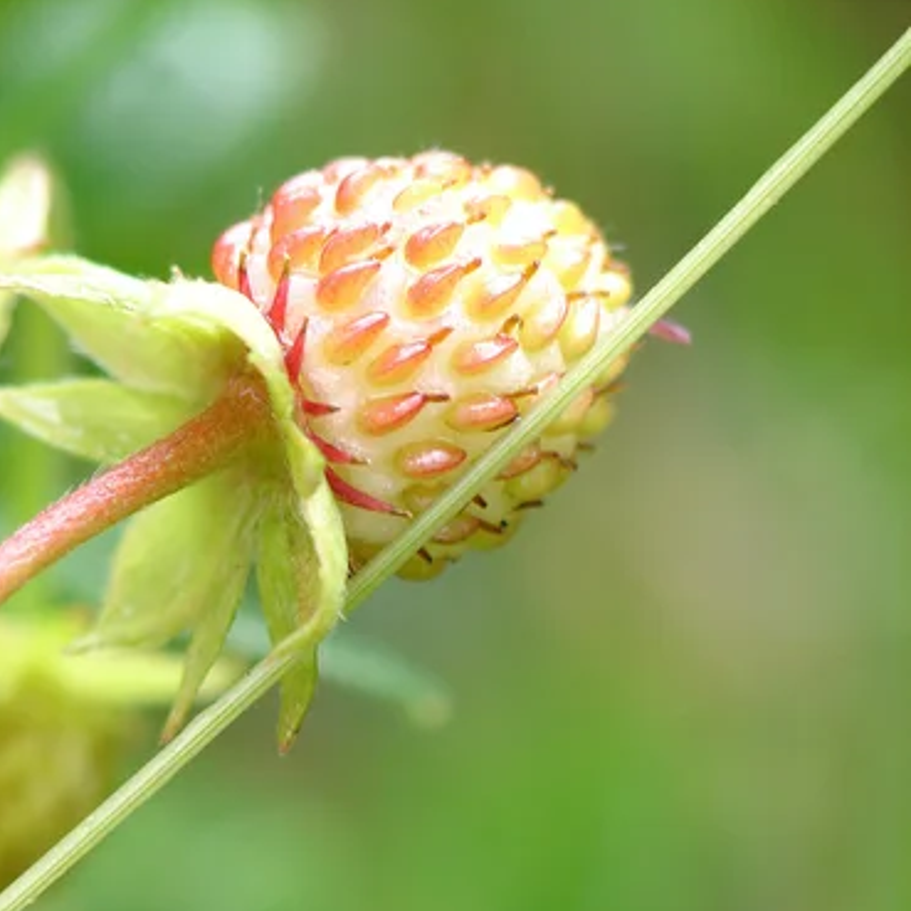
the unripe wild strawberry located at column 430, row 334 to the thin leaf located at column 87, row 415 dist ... 1.1 cm
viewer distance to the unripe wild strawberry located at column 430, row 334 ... 9.1 cm
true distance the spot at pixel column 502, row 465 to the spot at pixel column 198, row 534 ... 0.9 cm
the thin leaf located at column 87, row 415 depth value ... 9.6 cm
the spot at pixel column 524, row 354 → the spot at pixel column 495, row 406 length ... 0.2 cm
